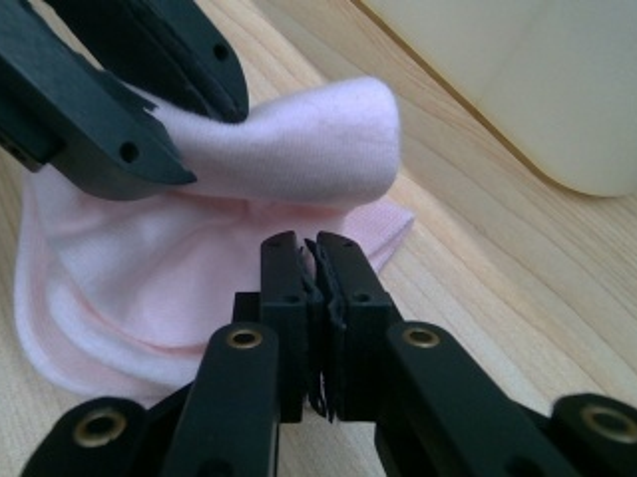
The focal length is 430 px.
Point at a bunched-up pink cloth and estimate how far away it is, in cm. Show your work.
Position in the image: (136, 269)
Endpoints: (18, 333), (395, 106)
Size in pixels = √((395 − 18)² + (333 − 106)²) = 440 px
Actual size ≈ 10.4 cm
Depth = focal length × actual size / size in pixels = 430 × 10.4 / 440 = 10.2 cm
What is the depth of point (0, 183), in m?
0.13
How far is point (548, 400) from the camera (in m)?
0.11
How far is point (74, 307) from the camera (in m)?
0.11
